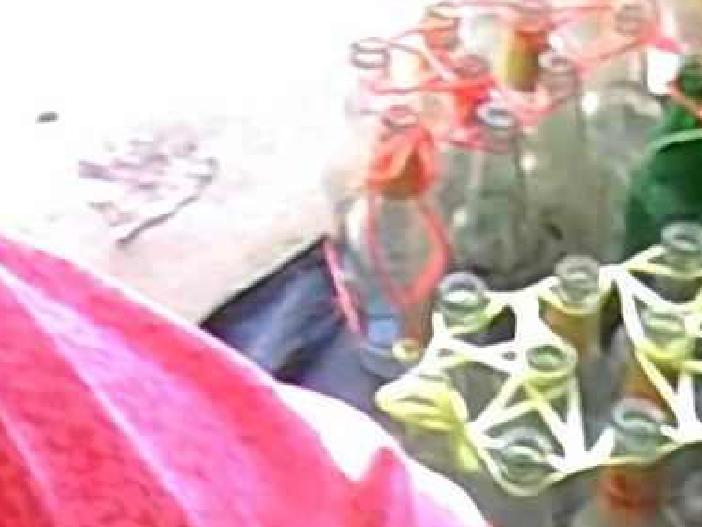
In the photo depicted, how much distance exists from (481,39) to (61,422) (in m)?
0.800

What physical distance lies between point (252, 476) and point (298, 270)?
2.735 feet

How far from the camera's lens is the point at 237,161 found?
4.067 ft

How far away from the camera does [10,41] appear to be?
117.8cm

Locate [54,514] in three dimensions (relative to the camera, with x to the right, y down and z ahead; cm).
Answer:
(-4.7, 4.1, 22.0)

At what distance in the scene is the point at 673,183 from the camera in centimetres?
93.1

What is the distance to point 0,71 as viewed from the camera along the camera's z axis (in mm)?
1215

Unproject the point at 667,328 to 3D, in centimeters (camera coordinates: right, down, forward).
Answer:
(17.7, 3.6, 72.9)

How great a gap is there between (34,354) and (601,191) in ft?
2.556

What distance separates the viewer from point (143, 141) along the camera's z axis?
1288mm

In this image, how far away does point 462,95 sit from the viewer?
88.1cm

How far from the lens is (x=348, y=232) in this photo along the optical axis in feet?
3.315

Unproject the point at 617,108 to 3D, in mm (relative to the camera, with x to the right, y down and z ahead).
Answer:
(214, -125, 1059)

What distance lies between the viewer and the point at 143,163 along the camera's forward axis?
1.249m

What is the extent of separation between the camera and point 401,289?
0.950 m
